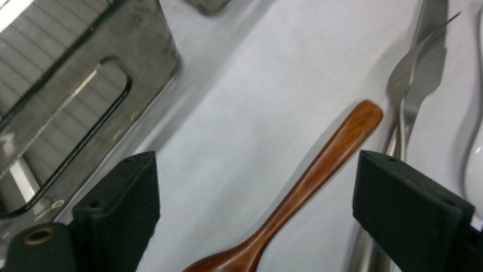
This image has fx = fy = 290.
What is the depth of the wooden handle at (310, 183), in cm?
16.4
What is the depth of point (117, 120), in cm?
15.3
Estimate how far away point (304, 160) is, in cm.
16.9
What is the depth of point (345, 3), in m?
0.186
